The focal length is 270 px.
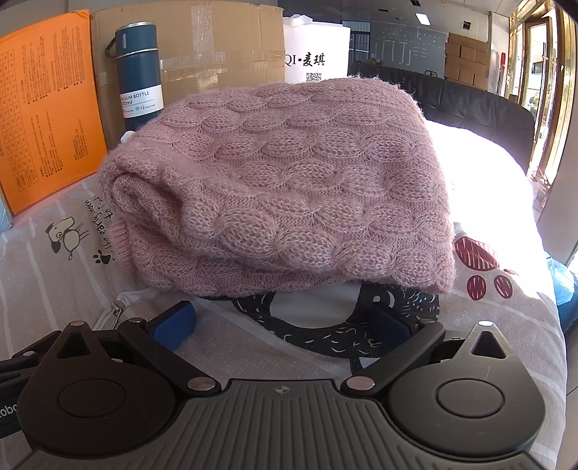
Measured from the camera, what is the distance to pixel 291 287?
14.8cm

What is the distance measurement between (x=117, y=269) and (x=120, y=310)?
0.132ft

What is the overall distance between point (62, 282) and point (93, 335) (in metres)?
0.131

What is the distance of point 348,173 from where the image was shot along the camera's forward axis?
0.133m

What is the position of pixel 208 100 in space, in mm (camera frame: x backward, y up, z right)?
(-158, 93, -47)

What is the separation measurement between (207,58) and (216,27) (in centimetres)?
6.8

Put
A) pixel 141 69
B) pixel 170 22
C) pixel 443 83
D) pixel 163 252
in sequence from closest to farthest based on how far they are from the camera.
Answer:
pixel 163 252 → pixel 141 69 → pixel 170 22 → pixel 443 83

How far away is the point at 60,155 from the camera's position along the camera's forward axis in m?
0.294

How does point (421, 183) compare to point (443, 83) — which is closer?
point (421, 183)

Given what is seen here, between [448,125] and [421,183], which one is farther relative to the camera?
[448,125]

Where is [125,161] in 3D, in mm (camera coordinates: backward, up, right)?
(-112, 39, -75)

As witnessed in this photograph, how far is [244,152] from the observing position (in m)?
0.144

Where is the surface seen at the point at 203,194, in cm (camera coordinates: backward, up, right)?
(-11.3, 2.0, -3.3)

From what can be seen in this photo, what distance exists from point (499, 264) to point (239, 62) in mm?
535

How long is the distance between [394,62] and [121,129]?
6.156 meters

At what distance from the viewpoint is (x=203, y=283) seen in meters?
0.145

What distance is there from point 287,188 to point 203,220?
45 mm

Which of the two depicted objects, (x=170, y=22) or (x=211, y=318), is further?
(x=170, y=22)

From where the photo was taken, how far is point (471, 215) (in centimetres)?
21.8

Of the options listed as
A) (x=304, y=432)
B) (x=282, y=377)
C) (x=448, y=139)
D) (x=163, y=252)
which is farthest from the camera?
(x=448, y=139)

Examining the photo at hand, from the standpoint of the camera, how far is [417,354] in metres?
0.066

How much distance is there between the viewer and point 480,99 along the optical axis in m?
1.040

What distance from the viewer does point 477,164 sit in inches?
12.28
